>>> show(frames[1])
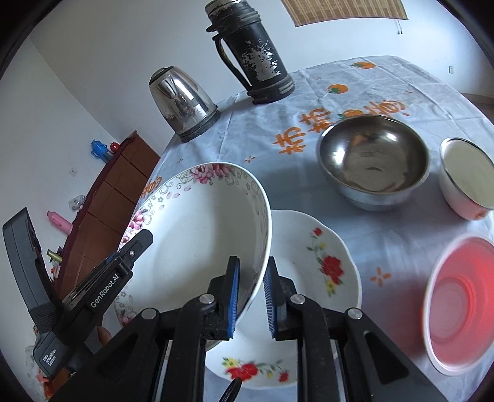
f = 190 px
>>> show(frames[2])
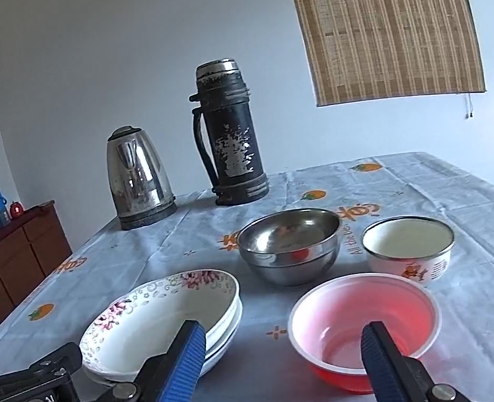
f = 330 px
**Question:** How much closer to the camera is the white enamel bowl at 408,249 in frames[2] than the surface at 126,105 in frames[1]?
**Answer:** 129.8 centimeters

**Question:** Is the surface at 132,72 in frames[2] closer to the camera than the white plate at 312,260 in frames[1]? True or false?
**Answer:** false

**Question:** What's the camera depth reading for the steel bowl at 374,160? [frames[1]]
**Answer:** 18.0 centimeters

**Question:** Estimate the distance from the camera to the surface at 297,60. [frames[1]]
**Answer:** 122.7 centimeters

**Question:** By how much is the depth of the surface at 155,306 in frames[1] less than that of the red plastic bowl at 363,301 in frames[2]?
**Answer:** 11.8 centimeters

